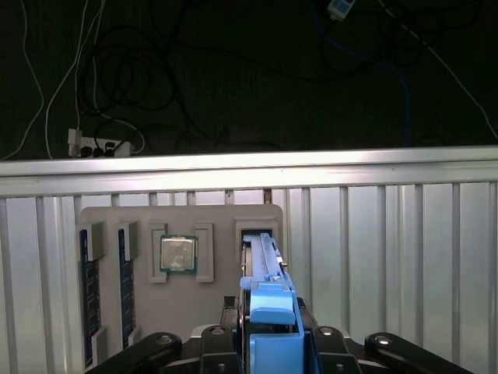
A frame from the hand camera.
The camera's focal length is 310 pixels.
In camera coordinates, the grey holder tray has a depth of 12.4 inches.
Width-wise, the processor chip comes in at 1.4 inches.
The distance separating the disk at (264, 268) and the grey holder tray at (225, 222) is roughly 5.7 inches.
